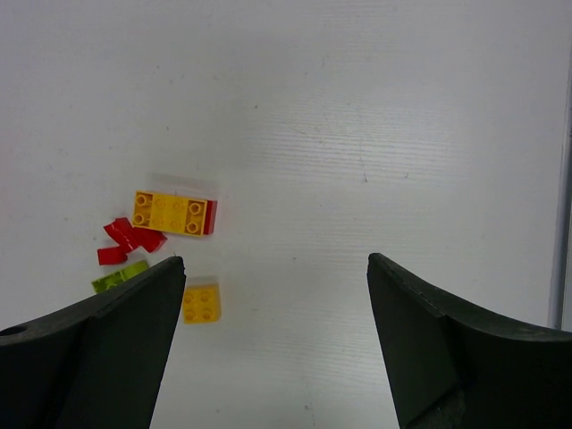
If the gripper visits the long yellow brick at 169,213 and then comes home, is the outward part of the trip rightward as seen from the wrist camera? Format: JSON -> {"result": "no"}
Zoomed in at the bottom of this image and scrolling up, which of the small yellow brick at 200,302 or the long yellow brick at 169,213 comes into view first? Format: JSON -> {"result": "the small yellow brick"}
